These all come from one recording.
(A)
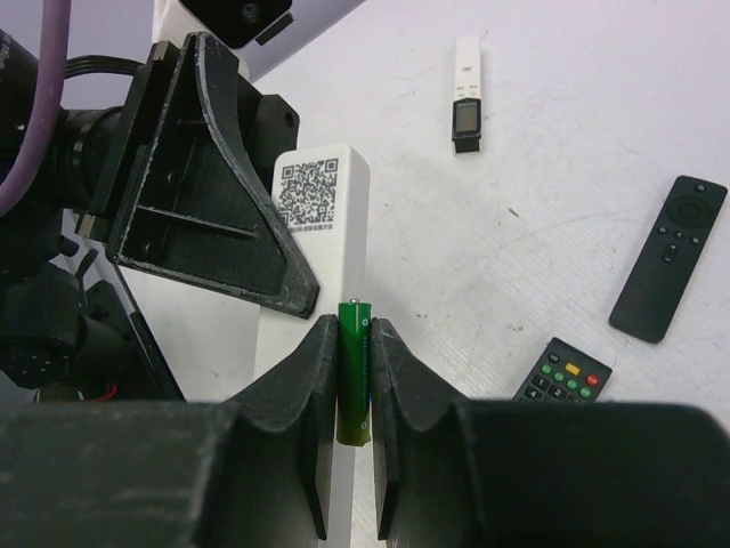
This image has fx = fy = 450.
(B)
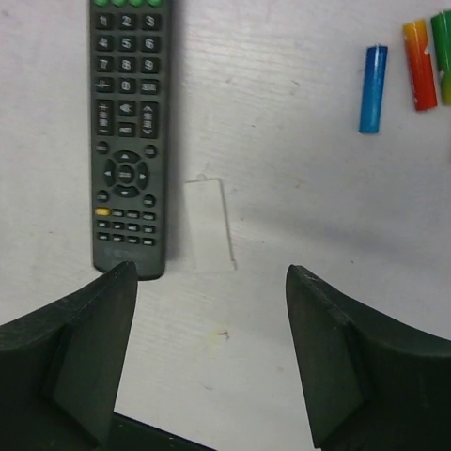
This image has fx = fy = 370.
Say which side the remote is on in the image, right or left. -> left
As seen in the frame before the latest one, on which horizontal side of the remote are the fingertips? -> left
